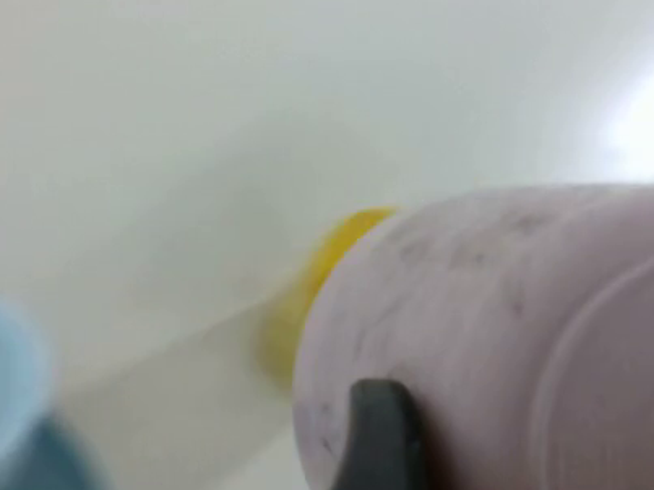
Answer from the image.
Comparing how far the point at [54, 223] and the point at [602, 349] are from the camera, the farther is the point at [54, 223].
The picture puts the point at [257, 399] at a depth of 19.2 inches.
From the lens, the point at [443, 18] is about 24.0 inches away.
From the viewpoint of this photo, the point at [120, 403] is 18.2 inches away.
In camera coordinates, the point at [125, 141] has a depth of 20.1 inches.
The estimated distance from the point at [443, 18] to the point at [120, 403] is 12.3 inches.
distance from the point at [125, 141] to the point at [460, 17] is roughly 9.2 inches
